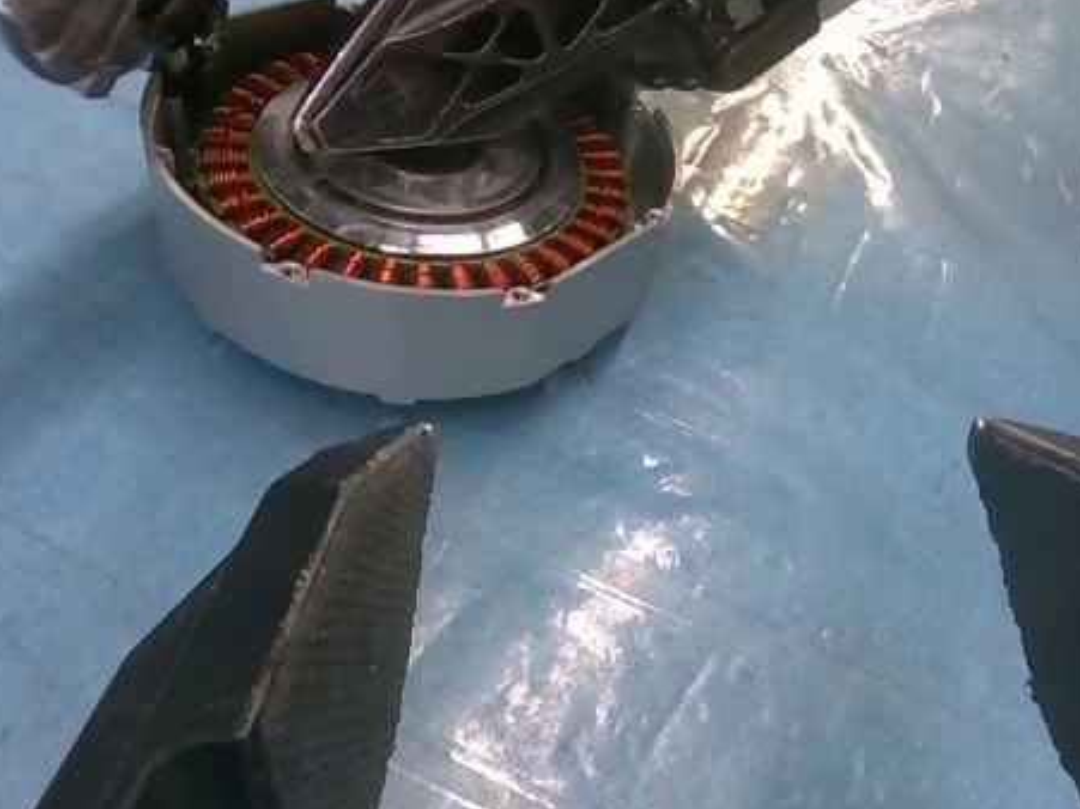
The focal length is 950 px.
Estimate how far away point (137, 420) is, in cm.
14.9
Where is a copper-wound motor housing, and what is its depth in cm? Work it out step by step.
Position in the image: (444, 309)
Edge pixels: (145, 136), (644, 283)
Size in the image = sqrt((644 - 145)**2 + (283 - 136)**2) = 520 px
Actual size ~ 8.3 cm
Distance = focal length * actual size / size in the image = 950 * 8.3 / 520 = 15.2 cm
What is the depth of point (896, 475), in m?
0.174
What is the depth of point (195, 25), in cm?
14.1
